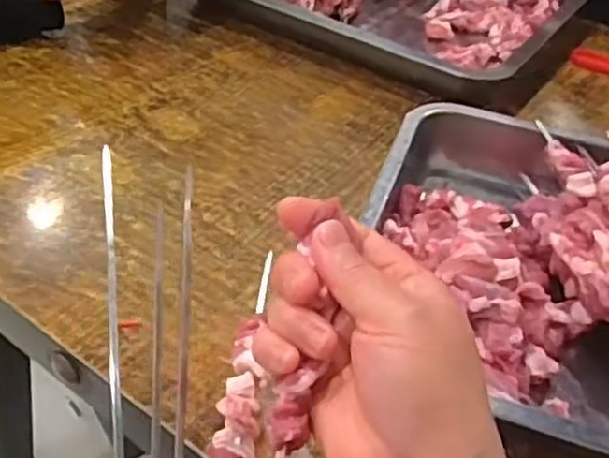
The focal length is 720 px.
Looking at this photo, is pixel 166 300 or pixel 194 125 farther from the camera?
pixel 194 125

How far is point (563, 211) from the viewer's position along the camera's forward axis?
499 millimetres

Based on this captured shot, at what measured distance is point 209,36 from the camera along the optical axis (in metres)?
0.738

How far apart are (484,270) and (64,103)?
39.2cm

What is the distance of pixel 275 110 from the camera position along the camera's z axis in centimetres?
64.4

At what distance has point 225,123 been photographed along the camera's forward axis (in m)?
0.622

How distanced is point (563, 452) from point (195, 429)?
206mm

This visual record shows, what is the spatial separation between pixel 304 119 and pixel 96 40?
0.238m

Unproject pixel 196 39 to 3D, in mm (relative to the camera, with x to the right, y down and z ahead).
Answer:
(-109, -192, 730)

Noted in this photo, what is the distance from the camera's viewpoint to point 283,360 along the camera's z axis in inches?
11.24

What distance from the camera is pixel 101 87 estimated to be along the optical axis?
2.122 ft

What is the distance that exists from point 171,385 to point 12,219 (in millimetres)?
191

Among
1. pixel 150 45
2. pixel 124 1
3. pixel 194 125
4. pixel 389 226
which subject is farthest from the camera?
pixel 124 1

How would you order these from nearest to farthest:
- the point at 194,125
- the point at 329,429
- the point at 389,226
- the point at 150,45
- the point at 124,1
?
the point at 329,429 → the point at 389,226 → the point at 194,125 → the point at 150,45 → the point at 124,1

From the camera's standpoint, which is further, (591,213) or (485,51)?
(485,51)

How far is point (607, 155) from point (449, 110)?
4.66 inches

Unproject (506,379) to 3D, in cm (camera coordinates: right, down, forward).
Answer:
(11.3, 8.5, 40.8)

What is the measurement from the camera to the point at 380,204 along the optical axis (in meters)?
0.477

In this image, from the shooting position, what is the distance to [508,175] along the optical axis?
57.7 centimetres

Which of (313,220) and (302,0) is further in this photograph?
(302,0)

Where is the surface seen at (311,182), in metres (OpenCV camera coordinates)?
(0.005, -0.037, 0.574)

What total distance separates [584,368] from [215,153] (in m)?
0.317

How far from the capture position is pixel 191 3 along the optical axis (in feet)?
2.583
